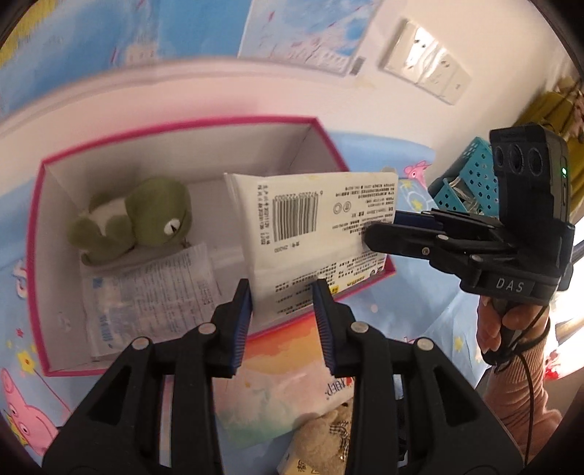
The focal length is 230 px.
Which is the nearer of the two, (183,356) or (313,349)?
(183,356)

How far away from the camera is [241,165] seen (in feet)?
0.804

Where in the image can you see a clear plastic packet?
(146, 303)

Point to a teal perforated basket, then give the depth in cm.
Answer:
[471,179], 55.5 cm

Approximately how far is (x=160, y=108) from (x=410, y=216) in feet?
0.798

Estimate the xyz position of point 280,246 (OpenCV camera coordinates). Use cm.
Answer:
(-0.1, 0.7, 10.1)

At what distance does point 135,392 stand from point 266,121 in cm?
22.0

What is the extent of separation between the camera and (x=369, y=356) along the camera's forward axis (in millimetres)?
61

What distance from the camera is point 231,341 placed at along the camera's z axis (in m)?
0.072

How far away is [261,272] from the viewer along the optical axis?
0.100m

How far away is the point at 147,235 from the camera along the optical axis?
0.168m

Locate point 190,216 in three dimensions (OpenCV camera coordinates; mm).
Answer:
(-85, -13, 195)

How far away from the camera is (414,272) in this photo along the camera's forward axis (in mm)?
296

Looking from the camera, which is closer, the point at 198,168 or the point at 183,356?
the point at 183,356

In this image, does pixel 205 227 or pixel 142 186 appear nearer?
pixel 142 186

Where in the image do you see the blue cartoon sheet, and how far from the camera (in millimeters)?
(420,329), 251 millimeters

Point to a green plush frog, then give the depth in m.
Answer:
[146,216], 0.162 m

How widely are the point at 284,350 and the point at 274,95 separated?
249 millimetres

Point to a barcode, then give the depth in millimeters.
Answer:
(311, 227), 107 millimeters

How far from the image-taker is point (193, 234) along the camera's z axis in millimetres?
217

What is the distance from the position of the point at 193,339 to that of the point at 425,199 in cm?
47.8

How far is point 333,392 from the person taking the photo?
14.3 cm

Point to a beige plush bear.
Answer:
(321,442)
